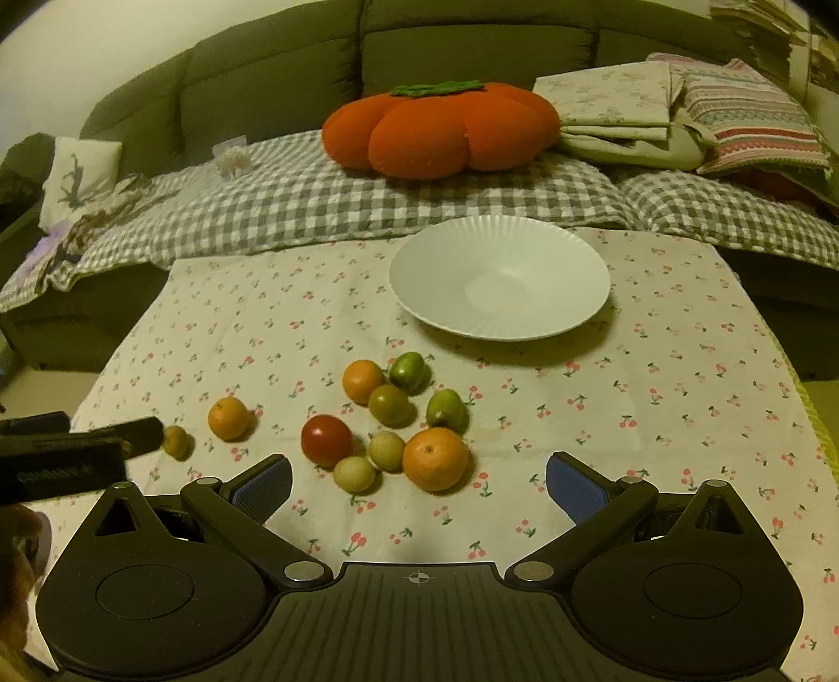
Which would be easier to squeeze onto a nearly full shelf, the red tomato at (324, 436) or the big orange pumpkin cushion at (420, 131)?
The red tomato
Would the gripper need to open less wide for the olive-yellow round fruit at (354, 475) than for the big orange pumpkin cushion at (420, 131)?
Yes
